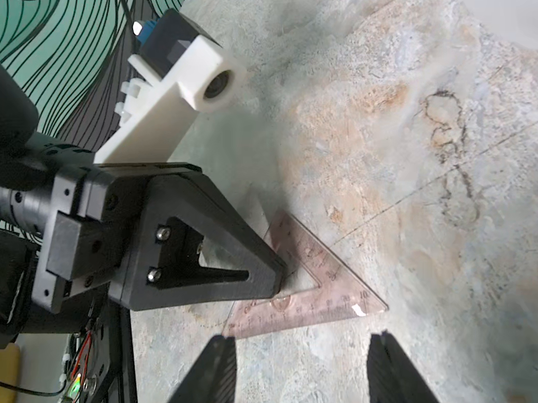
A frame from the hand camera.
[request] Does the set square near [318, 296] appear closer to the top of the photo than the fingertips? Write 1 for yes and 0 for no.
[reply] 1
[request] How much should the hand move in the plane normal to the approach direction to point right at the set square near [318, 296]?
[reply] right 1.0 cm / down 3.9 cm
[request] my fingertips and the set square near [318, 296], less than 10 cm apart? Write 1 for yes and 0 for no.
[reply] 1
